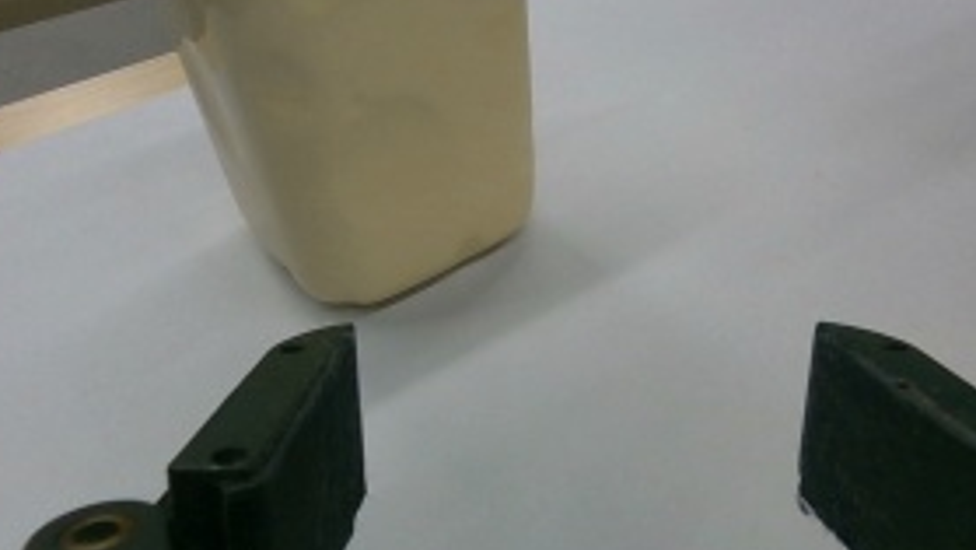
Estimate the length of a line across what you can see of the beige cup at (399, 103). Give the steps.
Actual span ≈ 9.1 cm
Edge pixels: (201, 103), (529, 103)
Span in pixels = 529 - 201 = 328 px
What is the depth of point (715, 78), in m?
0.333
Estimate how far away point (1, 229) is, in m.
0.283
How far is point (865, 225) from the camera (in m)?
0.253
